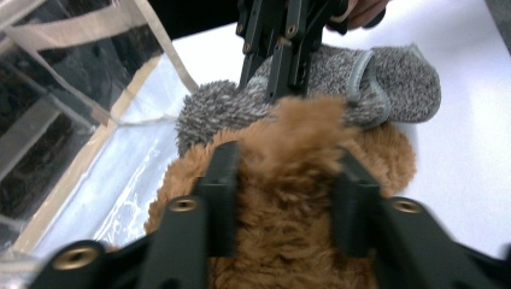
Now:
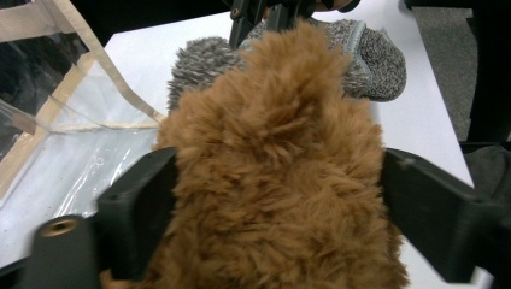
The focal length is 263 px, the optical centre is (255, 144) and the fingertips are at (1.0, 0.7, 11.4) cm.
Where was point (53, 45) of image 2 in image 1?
[130, 42]
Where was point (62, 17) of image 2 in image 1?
[140, 17]
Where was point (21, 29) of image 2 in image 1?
[104, 29]
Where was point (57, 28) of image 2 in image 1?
[134, 25]
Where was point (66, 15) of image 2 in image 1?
[145, 15]
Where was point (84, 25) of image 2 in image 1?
[159, 24]
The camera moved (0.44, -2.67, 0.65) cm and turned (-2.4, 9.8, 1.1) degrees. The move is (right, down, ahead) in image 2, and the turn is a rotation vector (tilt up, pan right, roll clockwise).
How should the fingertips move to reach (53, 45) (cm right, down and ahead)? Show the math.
Match in image 1: (130, 42)
Lens distortion: small
Corrected for the turn = (130, 42) rotated by (2.4, -9.8, -1.1) degrees = (64, 20)
Disparity in y = 20 − 45 = -25 px
Pixels from centre = 20 − 144 = -124 px
Depth = (focal length × move down − pixels from centre × move ahead) / disparity = (263 × (-2.67) − (-124) × 0.65) / (-25) = (-702.21 − (-80.6)) / (-25) = -621.61 / (-25) = 24.9 cm
Right of the camera ≈ -19.4 cm
Down from the camera ≈ -9.5 cm
Offset = (right, down, depth) − fingertips = (-19.4, -9.5, 24.9) − (1.0, 0.7, 11.4) = (-20.4, -10.2, 13.5) cm
Would closing now pinch that exact spot? no
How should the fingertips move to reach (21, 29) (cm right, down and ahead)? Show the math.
Match in image 1: (104, 29)
Lens distortion: small
Corrected for the turn = (104, 29) rotated by (2.4, -9.8, -1.1) degrees = (30, 3)
Disparity in y = 3 − 29 = -26 px
Pixels from centre = 3 − 144 = -141 px
Depth = (focal length × move down − pixels from centre × move ahead) / disparity = (263 × (-2.67) − (-141) × 0.65) / (-26) = (-702.21 − (-91.65)) / (-26) = -610.56 / (-26) = 23.5 cm
Right of the camera ≈ -21.2 cm
Down from the camera ≈ -10.4 cm
Offset = (right, down, depth) − fingertips = (-21.2, -10.4, 23.5) − (1.0, 0.7, 11.4) = (-22.2, -11.1, 12.1) cm
Would closing now pinch that exact spot? no
